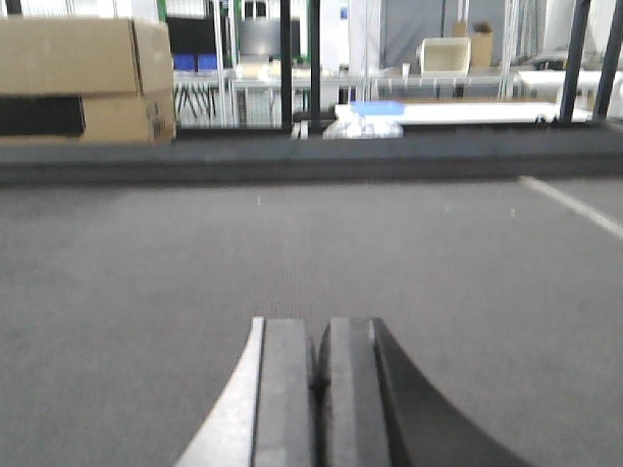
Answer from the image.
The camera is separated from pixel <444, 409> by 9.0 centimeters.
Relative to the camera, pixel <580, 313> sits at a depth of 48.1 centimeters.
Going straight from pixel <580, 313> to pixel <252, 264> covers 34.6 centimeters.
